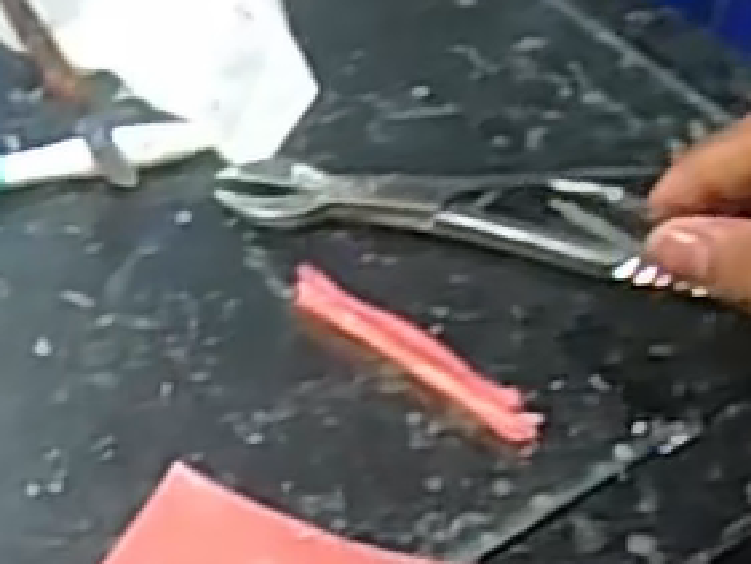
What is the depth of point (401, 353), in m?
0.484
